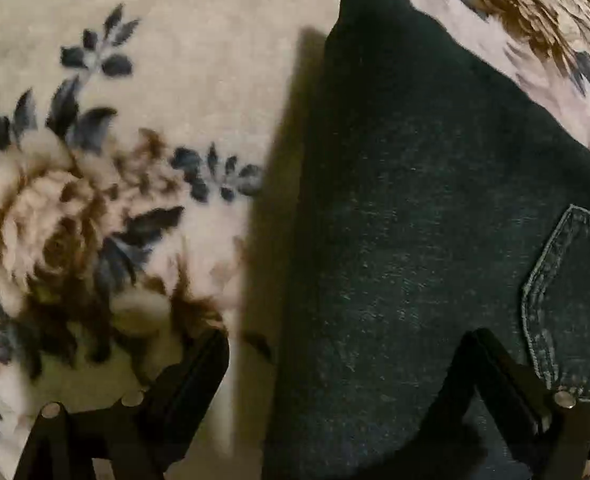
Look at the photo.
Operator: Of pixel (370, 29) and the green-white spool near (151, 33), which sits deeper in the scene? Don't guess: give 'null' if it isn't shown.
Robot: null
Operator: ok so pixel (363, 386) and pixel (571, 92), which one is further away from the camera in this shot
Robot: Pixel (571, 92)
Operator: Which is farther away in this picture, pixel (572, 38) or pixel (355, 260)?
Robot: Pixel (572, 38)
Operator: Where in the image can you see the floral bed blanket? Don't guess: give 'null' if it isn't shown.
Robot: (140, 38)
